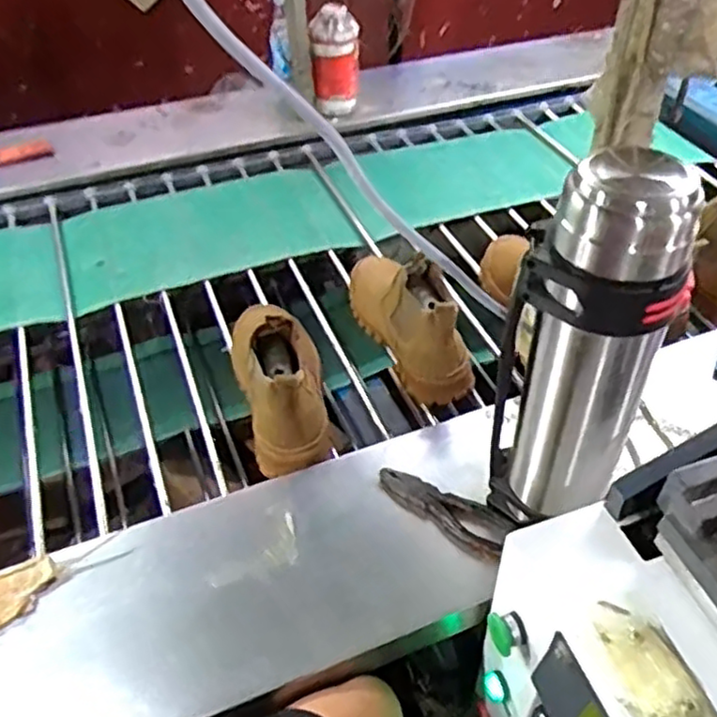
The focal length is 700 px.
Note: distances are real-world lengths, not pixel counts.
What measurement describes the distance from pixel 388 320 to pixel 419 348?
0.332 ft

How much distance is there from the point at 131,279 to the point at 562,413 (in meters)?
0.823

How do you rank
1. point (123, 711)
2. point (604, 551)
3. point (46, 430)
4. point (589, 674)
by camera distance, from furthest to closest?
point (46, 430) → point (123, 711) → point (604, 551) → point (589, 674)

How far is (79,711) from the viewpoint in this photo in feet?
2.100

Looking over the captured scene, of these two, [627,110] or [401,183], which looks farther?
[401,183]

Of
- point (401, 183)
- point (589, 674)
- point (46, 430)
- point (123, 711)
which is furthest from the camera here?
point (401, 183)

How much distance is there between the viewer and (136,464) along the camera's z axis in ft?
4.576

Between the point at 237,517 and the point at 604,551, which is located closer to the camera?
the point at 604,551

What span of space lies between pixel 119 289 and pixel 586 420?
81.6 cm

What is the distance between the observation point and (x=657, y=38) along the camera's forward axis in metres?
0.554

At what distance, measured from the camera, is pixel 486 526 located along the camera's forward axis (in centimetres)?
75.2

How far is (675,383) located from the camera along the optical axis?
3.040 feet

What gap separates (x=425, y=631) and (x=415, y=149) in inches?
48.03

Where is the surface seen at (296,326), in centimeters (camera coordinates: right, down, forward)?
(-7.3, -3.7, 84.5)

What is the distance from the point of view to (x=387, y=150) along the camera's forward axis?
1622mm

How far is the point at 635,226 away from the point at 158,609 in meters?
0.579

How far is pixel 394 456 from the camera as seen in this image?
2.824ft

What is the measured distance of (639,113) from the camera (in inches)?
23.40

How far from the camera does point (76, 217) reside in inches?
52.18

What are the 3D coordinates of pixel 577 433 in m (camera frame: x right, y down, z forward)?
(0.209, 0.071, 0.648)

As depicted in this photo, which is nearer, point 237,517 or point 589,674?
point 589,674

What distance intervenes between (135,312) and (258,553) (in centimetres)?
96.3

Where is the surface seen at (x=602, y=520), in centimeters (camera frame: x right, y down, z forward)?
(21.0, 13.9, 57.9)
